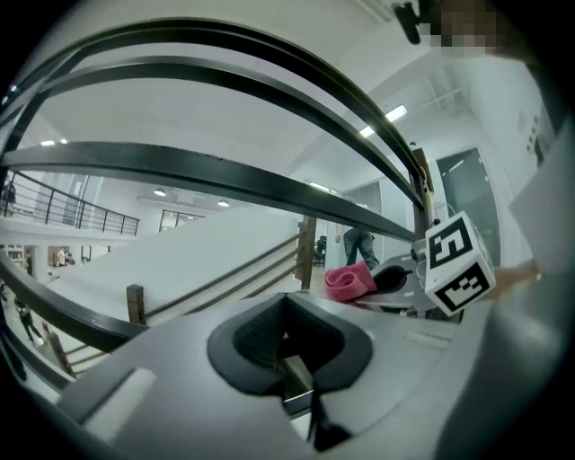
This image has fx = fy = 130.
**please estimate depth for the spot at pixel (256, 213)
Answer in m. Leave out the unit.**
1.45

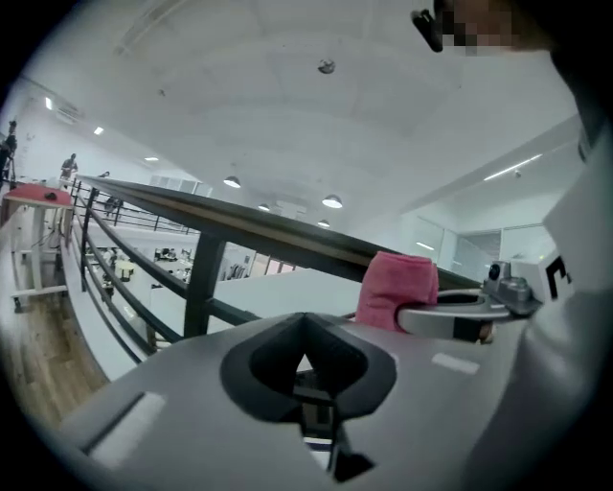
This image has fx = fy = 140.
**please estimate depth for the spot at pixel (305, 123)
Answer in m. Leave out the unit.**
2.42

